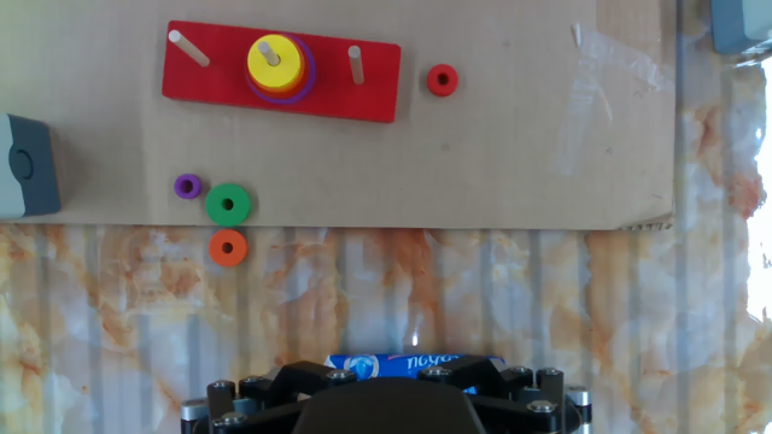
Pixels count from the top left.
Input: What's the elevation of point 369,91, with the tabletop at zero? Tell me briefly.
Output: It's 1.9 centimeters up.
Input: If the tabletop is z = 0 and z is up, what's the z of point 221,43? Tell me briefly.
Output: It's 2.0 centimeters up.
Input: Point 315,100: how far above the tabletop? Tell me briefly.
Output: It's 1.9 centimeters up.
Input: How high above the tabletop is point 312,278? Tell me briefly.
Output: It's 0.0 centimeters up.
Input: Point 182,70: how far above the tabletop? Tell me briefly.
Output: Its height is 2.0 centimeters.
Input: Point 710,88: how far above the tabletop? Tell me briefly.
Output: It's 0.0 centimeters up.
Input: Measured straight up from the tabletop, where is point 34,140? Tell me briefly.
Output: It's 2.6 centimeters up.
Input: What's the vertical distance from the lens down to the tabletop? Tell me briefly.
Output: The camera is at 44.0 centimeters.
